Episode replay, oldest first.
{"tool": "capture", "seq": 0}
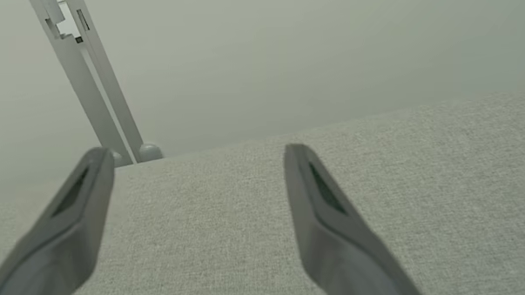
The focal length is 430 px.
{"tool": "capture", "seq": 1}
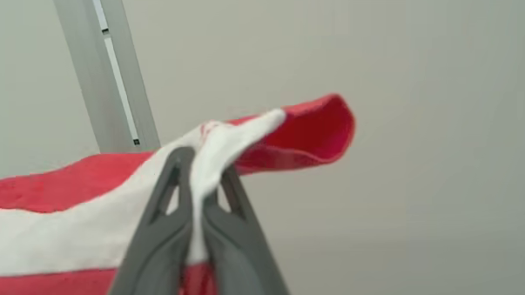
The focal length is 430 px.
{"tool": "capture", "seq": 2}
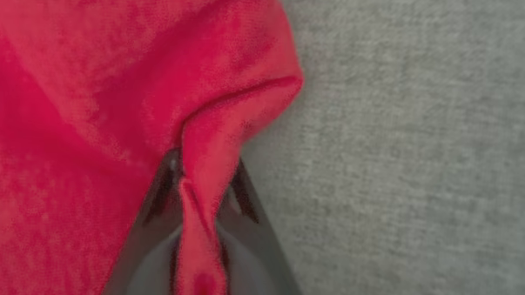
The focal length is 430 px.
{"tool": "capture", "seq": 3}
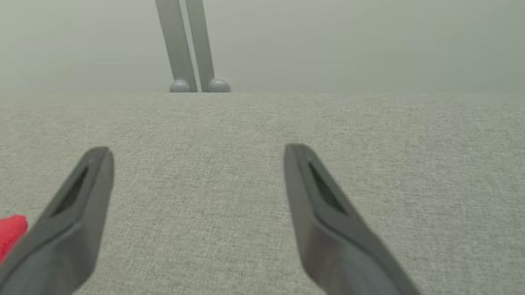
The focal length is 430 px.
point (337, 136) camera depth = 0.35m
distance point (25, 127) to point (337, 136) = 0.31m
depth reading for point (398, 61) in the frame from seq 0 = 0.71m
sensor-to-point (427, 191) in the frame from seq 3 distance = 0.29m
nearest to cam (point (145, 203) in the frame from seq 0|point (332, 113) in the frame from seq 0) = point (145, 203) in the frame from seq 0
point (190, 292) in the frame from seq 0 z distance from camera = 0.28m
